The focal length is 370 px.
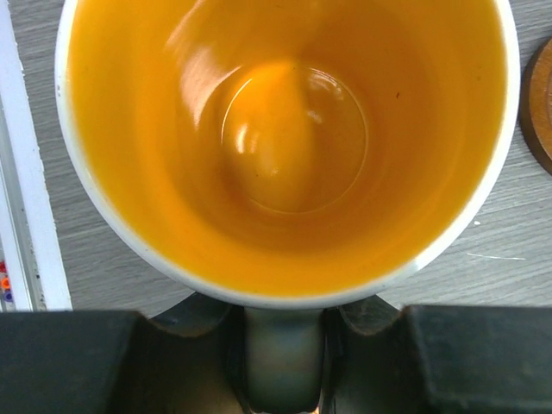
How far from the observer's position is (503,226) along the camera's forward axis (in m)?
0.22

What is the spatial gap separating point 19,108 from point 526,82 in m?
0.30

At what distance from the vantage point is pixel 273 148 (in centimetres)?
14.6

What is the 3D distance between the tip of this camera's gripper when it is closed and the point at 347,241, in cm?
5.4

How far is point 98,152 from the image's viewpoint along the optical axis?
0.07m

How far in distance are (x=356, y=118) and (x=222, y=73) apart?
0.05m

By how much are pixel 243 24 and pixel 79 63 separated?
6.2 cm

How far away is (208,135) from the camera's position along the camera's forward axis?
135 millimetres

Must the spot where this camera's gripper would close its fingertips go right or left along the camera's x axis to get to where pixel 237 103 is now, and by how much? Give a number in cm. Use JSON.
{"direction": "left", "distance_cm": 1.9}

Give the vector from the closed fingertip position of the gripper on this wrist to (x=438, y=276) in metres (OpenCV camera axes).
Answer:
(0.094, 0.023, 0.071)

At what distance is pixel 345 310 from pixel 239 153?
82 millimetres

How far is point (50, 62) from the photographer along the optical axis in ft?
0.74

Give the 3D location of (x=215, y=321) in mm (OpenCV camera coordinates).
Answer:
(-12, 23, 76)

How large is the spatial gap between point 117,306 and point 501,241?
233 mm

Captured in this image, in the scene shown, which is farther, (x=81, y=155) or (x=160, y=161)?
(x=160, y=161)

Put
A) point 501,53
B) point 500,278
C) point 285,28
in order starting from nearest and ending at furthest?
point 501,53, point 285,28, point 500,278

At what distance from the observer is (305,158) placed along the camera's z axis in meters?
0.14

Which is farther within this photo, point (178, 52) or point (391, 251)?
point (178, 52)

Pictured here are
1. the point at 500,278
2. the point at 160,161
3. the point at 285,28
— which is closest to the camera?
the point at 160,161

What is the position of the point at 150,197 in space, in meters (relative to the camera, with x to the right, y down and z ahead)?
(-0.028, -0.002, 0.085)

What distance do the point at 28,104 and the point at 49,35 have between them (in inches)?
1.70

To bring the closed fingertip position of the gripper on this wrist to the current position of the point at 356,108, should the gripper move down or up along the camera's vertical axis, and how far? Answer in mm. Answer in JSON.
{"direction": "up", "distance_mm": 56}

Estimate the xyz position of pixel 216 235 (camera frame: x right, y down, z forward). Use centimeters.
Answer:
(-1.6, 0.8, 10.1)

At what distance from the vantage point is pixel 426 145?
9.4 cm

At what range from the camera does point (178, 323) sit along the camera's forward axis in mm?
74

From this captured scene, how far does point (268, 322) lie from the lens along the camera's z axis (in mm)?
86

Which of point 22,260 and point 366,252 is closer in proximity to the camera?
point 366,252
